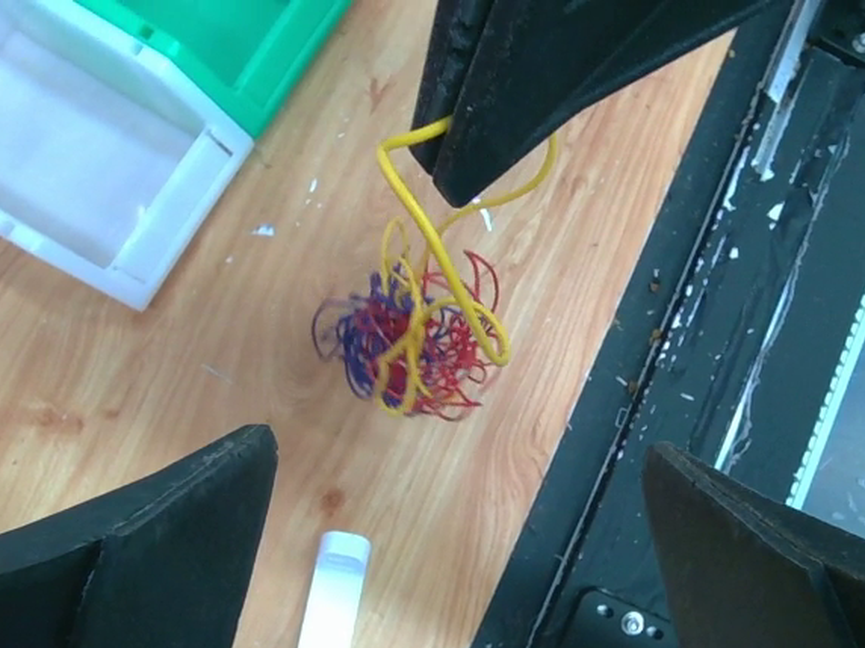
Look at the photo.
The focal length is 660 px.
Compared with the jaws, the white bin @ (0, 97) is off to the left.
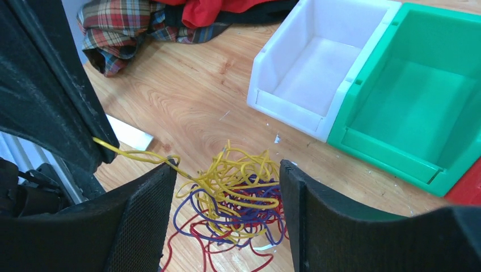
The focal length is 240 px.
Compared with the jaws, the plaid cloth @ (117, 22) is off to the left.
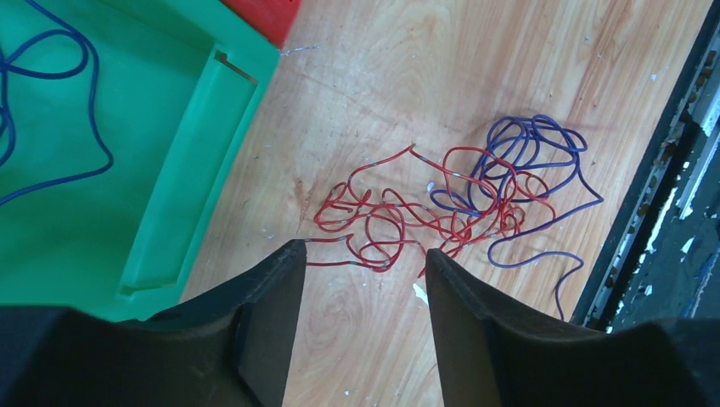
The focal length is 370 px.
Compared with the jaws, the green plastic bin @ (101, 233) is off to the left.
